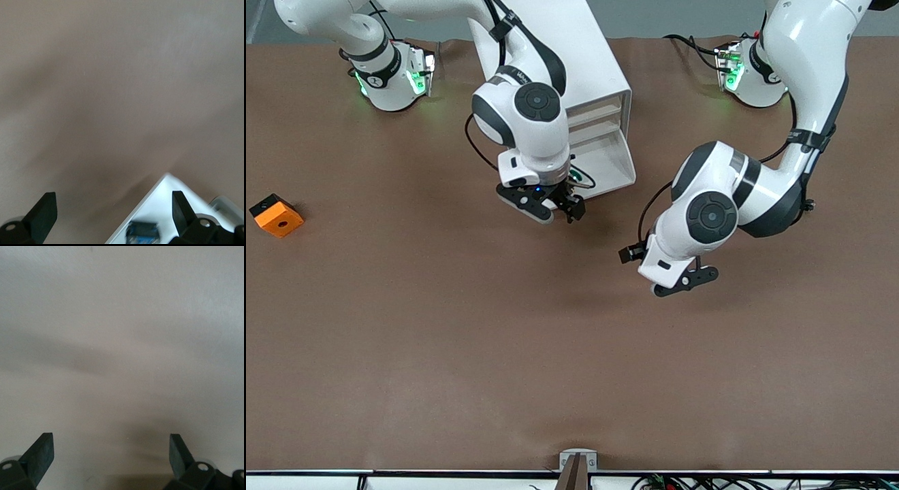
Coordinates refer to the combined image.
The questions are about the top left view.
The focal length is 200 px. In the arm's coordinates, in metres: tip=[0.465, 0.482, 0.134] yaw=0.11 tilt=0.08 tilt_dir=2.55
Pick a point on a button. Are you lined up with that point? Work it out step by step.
Button: at (142, 230)
Where the gripper would land: (124, 156)
Gap right in the image ≈ 0.024 m
Gap up in the image ≈ -0.064 m
Image right, in the arm's axes = (cos(yaw), sin(yaw)) = (cos(0.11), sin(0.11)) = (0.994, 0.110)
Image up, in the arm's axes = (-sin(yaw), cos(yaw)) = (-0.110, 0.994)
Move = gap right × image right + gap up × image up = 0.024 × (0.994, 0.110) + (-0.064) × (-0.110, 0.994) = (0.031, -0.061) m
Goal = tip + move = (0.465, 0.482) + (0.031, -0.061) = (0.496, 0.421) m
Distance to move = √(0.031² + (-0.061)²) = 0.068 m
Lined up (within 0.02 m)? 0.068 ≥ 0.02, so no
